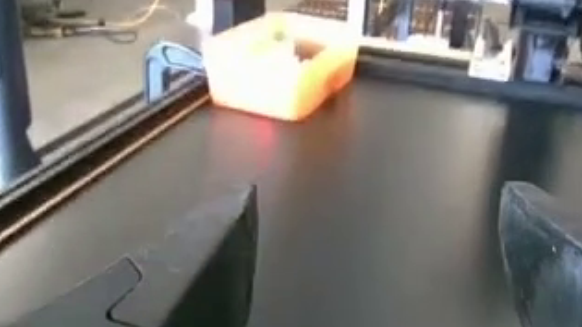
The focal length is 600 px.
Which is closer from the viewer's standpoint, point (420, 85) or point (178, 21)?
point (420, 85)

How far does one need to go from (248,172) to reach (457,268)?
0.20m

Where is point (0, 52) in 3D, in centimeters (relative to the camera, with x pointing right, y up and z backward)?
(-91.8, 35.6, -193.5)

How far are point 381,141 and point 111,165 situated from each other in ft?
0.83

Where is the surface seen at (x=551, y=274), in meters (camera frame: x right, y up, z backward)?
(0.038, -0.016, -0.087)

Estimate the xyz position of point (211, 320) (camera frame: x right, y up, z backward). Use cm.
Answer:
(-1.0, -2.0, -7.9)

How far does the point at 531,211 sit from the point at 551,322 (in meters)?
0.02

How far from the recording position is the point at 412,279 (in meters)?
0.40

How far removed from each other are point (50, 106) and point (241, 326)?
2959 mm

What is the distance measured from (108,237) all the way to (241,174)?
0.419 feet

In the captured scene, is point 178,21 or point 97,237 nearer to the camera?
point 97,237

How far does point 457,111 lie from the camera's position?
2.172 feet

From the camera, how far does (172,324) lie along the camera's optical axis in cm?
6.4

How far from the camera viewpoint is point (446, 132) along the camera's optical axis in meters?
0.61

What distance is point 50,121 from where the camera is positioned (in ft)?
8.79

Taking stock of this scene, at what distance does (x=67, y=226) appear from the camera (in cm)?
45.2

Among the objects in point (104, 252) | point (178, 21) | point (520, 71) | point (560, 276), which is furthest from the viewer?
point (178, 21)

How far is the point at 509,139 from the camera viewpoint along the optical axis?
598 millimetres

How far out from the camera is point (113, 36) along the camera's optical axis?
148.98 inches

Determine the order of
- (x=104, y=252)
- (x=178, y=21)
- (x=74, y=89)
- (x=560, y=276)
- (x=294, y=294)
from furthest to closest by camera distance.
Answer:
(x=178, y=21)
(x=74, y=89)
(x=104, y=252)
(x=294, y=294)
(x=560, y=276)

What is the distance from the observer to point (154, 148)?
1.853ft

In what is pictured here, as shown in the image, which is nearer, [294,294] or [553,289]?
[553,289]
